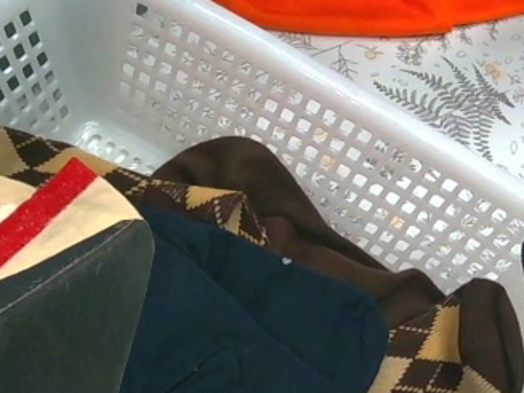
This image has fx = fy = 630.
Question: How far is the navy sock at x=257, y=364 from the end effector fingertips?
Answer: About 181 mm.

